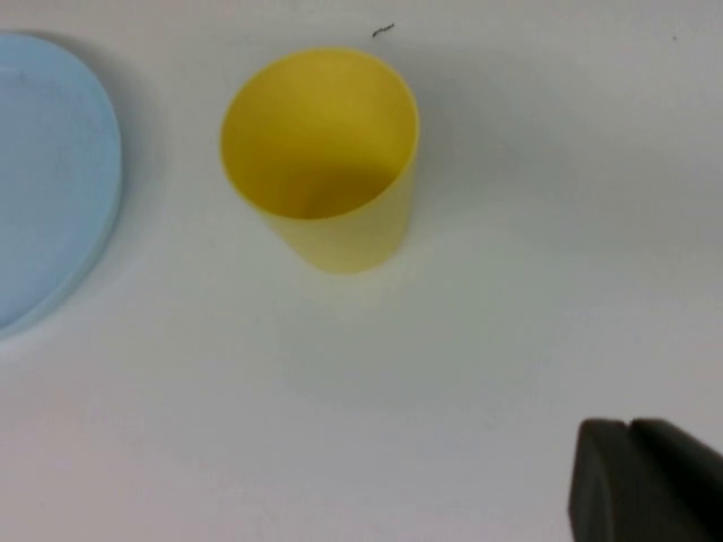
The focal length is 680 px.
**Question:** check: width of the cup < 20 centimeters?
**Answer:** yes

